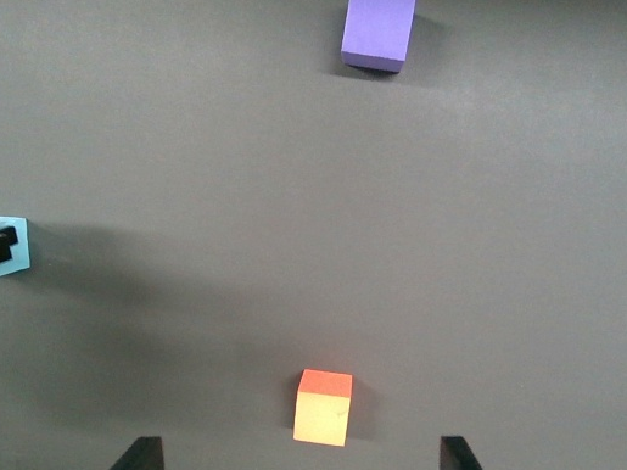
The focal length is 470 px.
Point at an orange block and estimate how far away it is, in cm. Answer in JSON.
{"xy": [323, 408], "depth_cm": 53.0}
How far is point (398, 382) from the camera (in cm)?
57.7
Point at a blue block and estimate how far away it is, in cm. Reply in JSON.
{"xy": [21, 255], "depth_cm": 56.5}
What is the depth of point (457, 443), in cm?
14.1
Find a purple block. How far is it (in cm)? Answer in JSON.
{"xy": [378, 29], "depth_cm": 43.6}
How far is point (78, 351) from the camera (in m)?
0.605
